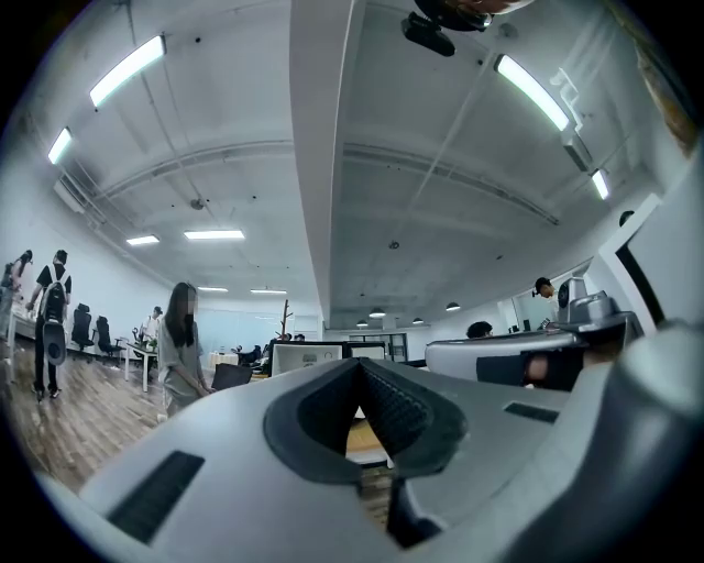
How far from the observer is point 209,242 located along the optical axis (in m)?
3.392

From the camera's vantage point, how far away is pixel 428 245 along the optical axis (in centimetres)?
377.5

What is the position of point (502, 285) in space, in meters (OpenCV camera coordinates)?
(5.256, 0.195, 4.742)

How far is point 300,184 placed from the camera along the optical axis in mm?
951

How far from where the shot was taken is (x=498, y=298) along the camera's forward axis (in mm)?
5092

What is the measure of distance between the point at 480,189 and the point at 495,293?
15.663 ft

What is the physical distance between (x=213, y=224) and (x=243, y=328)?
11.135ft

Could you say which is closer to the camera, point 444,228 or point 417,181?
point 417,181

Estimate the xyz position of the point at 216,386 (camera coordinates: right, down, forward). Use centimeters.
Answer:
(-148.3, 115.1, 129.2)

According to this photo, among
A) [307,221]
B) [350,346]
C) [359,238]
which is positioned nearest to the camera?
[350,346]

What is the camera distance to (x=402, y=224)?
3153 millimetres

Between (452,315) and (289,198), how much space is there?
720.7 cm

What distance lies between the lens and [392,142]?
163.7 centimetres

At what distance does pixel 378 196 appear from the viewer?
8.473ft

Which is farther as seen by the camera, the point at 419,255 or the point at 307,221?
the point at 419,255

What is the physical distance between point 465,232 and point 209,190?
525.3cm

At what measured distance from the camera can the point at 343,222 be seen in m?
3.151

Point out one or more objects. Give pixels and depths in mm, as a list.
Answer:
- fridge [309,359]: 993 mm
